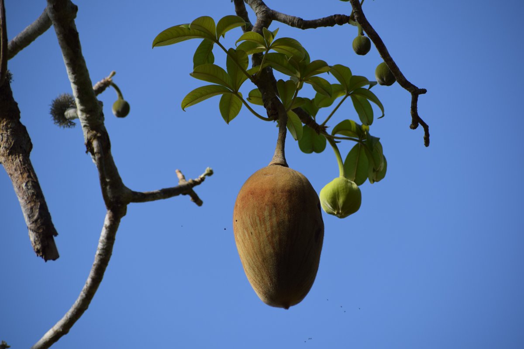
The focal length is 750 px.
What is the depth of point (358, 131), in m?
1.225
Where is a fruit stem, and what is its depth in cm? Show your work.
Location: (280, 139)
Edges: (278, 164), (283, 105)
Apparent size = sqrt((283 - 278)^2 + (164 - 105)^2) = 59 px
True size: about 7.6 cm
Depth = focal length * true size / apparent size = 750 * 7.6 / 59 = 96.6 cm
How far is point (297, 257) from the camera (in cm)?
85.1
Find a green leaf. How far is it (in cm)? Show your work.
Location: (177, 35)
Edges: (153, 40), (208, 35)
Apparent size = sqrt((208 - 153)^2 + (40 - 35)^2) = 55 px
True size: about 7.5 cm
Depth = focal length * true size / apparent size = 750 * 7.5 / 55 = 102.3 cm
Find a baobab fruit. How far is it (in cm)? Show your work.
Location: (279, 234)
Edges: (274, 165), (284, 307)
Apparent size = sqrt((284 - 274)^2 + (307 - 165)^2) = 142 px
True size: about 16.5 cm
Depth = focal length * true size / apparent size = 750 * 16.5 / 142 = 87.1 cm
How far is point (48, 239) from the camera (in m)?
0.909
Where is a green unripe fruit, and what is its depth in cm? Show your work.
Location: (340, 197)
Edges: (320, 201), (361, 194)
Apparent size = sqrt((361 - 320)^2 + (201 - 194)^2) = 42 px
True size: about 6.1 cm
Depth = focal length * true size / apparent size = 750 * 6.1 / 42 = 108.9 cm
